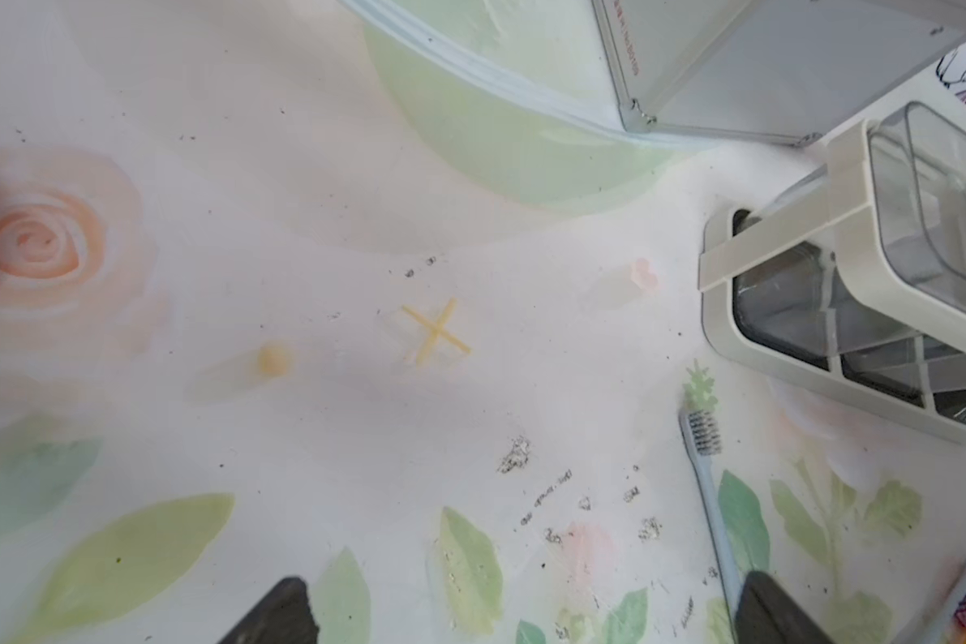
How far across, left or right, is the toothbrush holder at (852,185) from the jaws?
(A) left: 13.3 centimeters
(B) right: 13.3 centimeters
B
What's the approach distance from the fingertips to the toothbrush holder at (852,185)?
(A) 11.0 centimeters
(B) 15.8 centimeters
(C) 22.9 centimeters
B
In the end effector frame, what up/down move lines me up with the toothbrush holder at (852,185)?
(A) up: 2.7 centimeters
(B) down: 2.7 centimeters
A
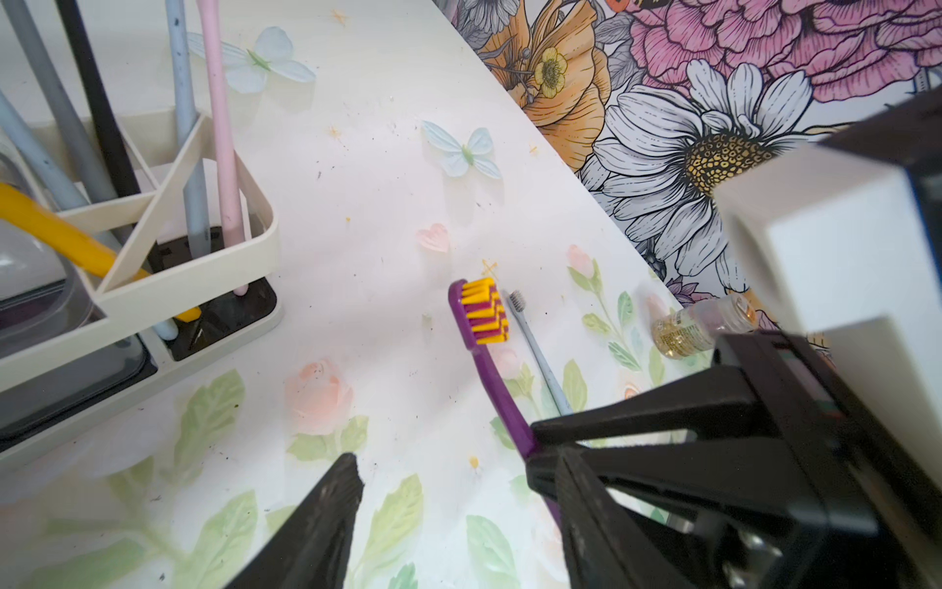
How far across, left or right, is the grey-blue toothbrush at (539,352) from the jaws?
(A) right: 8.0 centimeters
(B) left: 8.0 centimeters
A
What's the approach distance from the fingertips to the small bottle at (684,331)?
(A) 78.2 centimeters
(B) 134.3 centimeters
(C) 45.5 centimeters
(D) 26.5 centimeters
D
